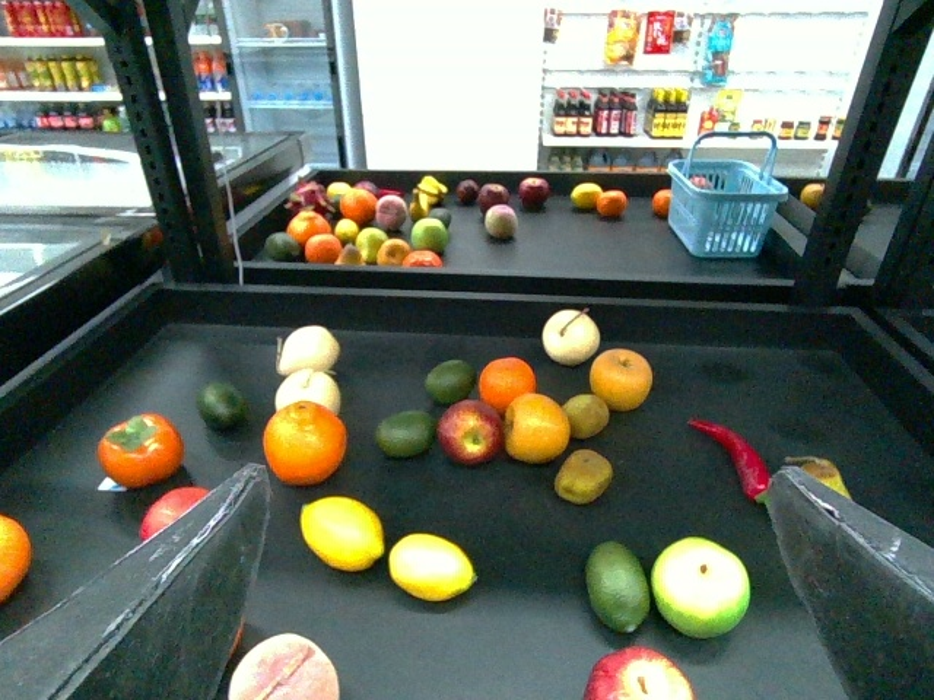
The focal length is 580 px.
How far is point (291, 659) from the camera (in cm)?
45.5
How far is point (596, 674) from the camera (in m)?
0.45
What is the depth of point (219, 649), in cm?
8.4
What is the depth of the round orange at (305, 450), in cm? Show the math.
Real span ≈ 9.7 cm
Endpoints: (305, 401), (305, 484)
Span in pixels = 484 − 401 = 83 px
Depth = focal length × real span ÷ span in pixels = 580 × 9.7 ÷ 83 = 67.8 cm
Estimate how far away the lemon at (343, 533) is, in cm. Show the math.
Real span ≈ 8.1 cm
Endpoints: (302, 533), (383, 533)
Span in pixels = 383 − 302 = 81 px
Depth = focal length × real span ÷ span in pixels = 580 × 8.1 ÷ 81 = 58.0 cm
